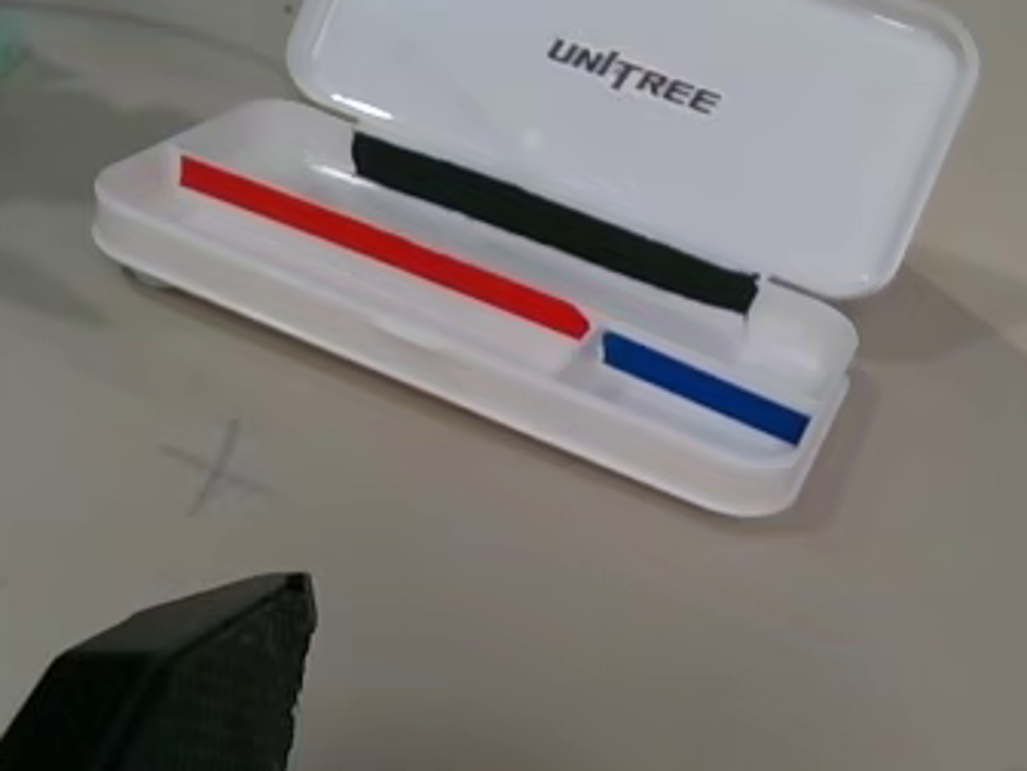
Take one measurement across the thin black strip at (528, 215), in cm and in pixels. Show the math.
Real span ≈ 12.0 cm
Opposite edges: (353, 150), (754, 299)
Span in pixels = sqrt((754 - 353)^2 + (299 - 150)^2) = 428 px
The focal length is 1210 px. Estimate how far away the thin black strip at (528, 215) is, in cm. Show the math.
Depth = focal length * real span / span in pixels = 1210 * 12.0 / 428 = 33.9 cm
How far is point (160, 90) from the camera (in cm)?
37.5
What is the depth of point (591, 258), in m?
0.33
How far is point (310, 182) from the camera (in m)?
0.33
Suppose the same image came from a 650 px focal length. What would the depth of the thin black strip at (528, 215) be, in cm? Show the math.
Depth = focal length * real span / span in pixels = 650 * 12.0 / 428 = 18.2 cm
